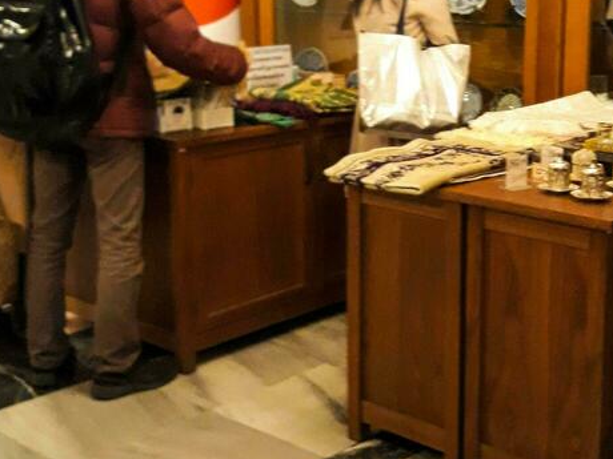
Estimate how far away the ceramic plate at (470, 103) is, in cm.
379.9
